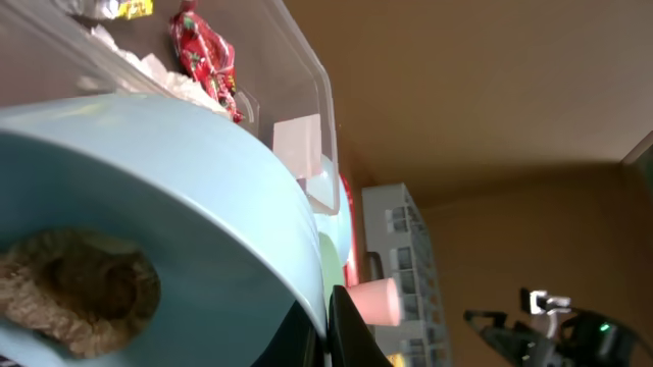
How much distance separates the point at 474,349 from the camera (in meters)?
1.06

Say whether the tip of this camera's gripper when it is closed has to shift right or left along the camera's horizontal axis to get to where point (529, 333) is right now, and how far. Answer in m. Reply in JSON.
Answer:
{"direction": "right", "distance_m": 0.305}

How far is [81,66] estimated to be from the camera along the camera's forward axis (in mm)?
210

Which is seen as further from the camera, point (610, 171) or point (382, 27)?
point (610, 171)

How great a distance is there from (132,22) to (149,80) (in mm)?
83

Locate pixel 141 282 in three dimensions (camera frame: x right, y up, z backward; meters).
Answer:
(-0.063, -0.033, -0.111)

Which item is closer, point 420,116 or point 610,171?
point 420,116

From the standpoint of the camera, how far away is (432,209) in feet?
4.16

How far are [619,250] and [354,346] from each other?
1.33 metres

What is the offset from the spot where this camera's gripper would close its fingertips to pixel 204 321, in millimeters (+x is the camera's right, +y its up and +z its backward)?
(-45, -18, -28)

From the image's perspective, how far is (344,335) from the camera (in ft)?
0.21

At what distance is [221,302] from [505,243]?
4.006 ft

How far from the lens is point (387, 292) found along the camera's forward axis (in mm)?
509

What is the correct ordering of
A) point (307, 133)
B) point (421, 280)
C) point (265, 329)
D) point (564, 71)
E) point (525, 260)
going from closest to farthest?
1. point (265, 329)
2. point (307, 133)
3. point (564, 71)
4. point (421, 280)
5. point (525, 260)

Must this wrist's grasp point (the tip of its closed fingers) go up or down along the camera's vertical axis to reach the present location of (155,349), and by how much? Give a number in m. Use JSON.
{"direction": "down", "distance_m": 0.026}

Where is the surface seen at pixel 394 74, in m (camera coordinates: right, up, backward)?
(0.129, 0.212, -0.639)

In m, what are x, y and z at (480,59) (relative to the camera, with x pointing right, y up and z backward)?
(0.288, 0.236, -0.621)

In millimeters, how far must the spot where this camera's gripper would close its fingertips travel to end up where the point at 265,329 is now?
36

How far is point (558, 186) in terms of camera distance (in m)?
1.14

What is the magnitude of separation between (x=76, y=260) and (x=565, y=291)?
1.28m

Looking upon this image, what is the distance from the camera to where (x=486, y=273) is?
1.13m

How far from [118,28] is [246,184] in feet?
0.84

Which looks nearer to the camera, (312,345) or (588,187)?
(312,345)

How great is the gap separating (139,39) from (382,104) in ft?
1.74

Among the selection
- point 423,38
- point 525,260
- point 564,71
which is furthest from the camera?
point 525,260

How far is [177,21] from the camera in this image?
0.29 metres

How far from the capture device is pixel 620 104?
78.4 centimetres
